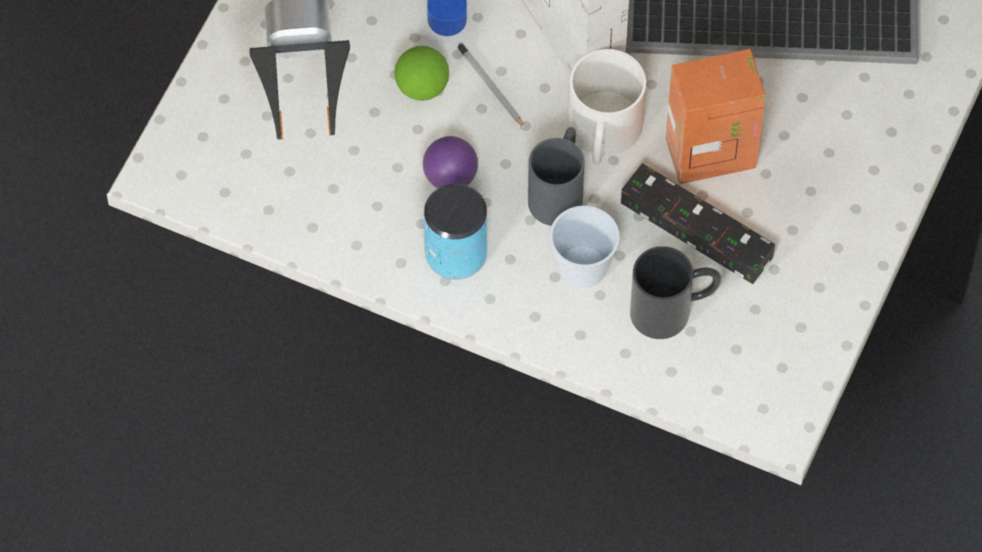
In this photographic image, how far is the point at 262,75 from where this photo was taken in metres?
4.45

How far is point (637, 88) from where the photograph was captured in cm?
456.1

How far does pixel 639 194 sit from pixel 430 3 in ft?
1.20

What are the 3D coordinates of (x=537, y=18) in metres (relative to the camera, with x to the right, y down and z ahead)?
(0.057, -0.316, 4.640)

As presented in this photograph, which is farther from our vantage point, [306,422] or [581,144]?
[306,422]

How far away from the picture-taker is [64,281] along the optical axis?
18.234ft

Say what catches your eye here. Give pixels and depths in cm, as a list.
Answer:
- box (715, 115): 442.5 cm

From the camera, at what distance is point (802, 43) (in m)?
4.63

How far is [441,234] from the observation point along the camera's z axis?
14.441 ft

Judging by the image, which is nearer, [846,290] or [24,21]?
[846,290]

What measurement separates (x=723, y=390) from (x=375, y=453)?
3.607 ft

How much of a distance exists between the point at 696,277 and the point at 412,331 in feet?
3.86

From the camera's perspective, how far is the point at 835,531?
537.5 cm

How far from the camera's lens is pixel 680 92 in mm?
4411

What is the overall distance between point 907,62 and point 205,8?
149.2 cm

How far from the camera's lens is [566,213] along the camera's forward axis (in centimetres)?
445.1

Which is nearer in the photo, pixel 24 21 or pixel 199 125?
pixel 199 125

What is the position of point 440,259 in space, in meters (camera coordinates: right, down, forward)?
(-0.060, -0.019, 4.456)
